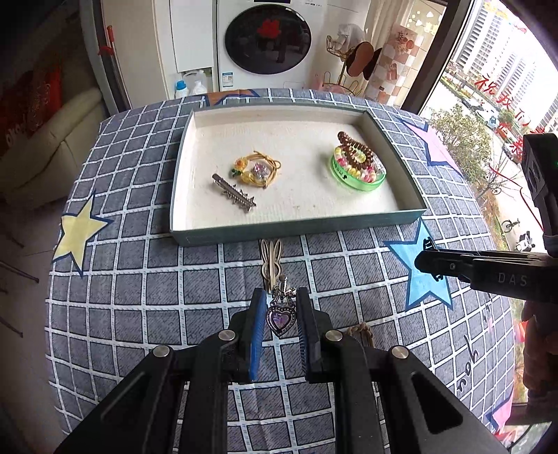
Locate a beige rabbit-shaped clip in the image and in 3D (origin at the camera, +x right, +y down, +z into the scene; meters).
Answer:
[270,260], at (-0.010, 0.021, 0.211)

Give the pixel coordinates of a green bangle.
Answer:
(365, 186)

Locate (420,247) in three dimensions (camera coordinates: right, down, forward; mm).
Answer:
(181, 11, 240)

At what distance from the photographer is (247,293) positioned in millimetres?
197

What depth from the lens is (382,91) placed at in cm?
80.3

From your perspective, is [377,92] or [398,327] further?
[377,92]

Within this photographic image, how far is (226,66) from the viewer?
0.977 metres

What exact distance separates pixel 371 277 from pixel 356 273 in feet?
0.061

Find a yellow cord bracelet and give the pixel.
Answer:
[256, 168]

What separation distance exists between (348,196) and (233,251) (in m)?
0.152

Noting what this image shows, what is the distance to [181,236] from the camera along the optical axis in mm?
185

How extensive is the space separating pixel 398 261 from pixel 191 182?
0.877ft

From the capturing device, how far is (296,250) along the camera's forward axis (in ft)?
0.725

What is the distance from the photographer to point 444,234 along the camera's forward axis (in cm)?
25.6

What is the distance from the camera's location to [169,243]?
0.210 metres

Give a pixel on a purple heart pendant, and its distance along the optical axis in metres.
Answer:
(280, 320), 0.122 metres

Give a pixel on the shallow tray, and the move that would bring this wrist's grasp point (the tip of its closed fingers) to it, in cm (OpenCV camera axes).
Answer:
[391, 157], offset (16.4, -15.6, 14.6)

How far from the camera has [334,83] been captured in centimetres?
118.3

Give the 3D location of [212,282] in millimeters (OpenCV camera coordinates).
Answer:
(-66, 42, 198)

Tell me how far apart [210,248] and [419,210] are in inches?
9.58

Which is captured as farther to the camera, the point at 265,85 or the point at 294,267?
the point at 265,85

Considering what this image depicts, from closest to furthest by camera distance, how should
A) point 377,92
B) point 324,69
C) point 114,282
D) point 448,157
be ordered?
1. point 114,282
2. point 448,157
3. point 377,92
4. point 324,69

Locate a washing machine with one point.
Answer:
(269,35)
